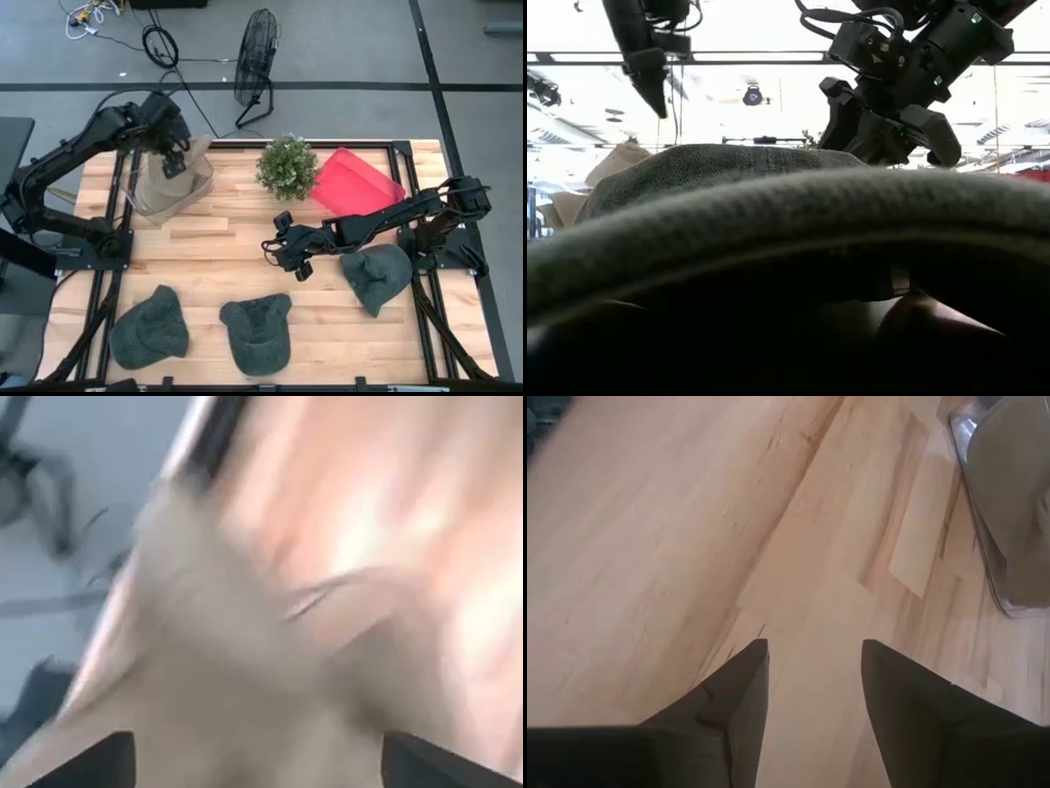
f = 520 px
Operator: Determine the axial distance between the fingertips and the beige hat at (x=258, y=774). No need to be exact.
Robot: roughly 19 cm
